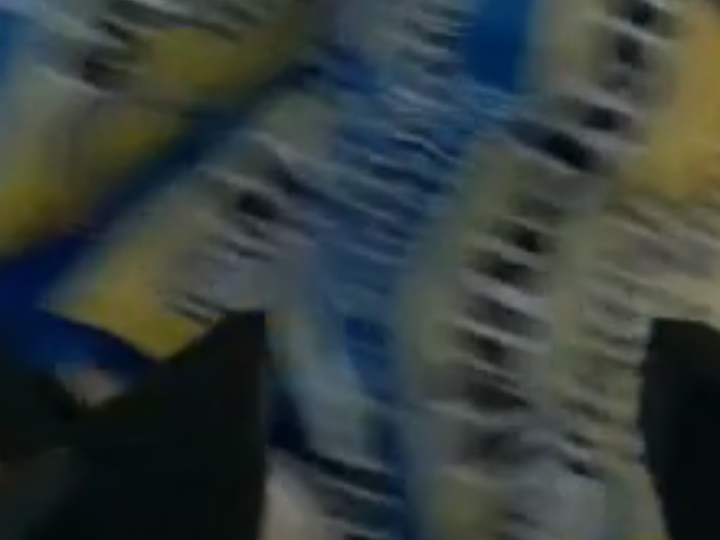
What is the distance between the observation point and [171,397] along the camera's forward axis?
85 mm

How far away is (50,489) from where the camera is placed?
2.73 inches

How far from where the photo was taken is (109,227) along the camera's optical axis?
0.170 meters

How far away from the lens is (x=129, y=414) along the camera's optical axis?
0.265ft

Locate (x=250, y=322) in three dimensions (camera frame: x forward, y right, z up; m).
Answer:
(0.103, -0.011, -0.005)

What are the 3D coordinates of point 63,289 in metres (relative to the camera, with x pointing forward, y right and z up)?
(0.172, -0.047, -0.003)

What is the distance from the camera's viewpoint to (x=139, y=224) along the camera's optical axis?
6.68 inches

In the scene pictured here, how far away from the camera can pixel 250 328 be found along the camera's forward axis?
0.100 meters

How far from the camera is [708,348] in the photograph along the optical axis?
0.312ft

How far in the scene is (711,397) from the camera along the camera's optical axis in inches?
3.48

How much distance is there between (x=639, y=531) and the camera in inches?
6.26

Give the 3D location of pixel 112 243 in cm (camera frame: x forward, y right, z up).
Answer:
(17.0, -3.9, 0.4)
